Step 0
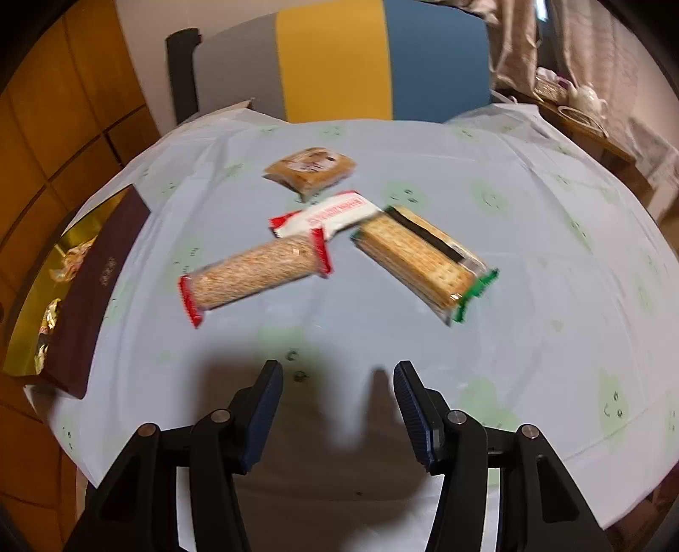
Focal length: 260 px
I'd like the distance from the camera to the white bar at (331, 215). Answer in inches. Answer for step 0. 7.9 inches
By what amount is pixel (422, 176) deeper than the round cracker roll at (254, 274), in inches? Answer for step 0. 3.5 inches
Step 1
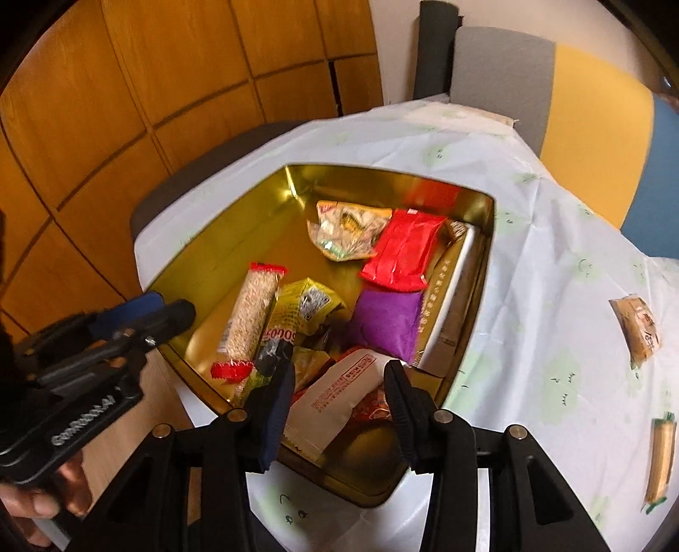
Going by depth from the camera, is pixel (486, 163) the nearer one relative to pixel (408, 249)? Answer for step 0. no
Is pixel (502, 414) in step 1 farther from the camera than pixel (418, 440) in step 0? yes
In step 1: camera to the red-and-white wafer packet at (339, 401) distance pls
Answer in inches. 5.7 inches
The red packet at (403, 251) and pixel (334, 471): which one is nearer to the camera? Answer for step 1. pixel (334, 471)
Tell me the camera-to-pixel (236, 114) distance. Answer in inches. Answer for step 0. 22.8 inches
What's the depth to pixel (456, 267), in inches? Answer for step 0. 6.4 inches
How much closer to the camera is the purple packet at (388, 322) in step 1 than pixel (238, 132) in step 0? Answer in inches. 7.8 inches
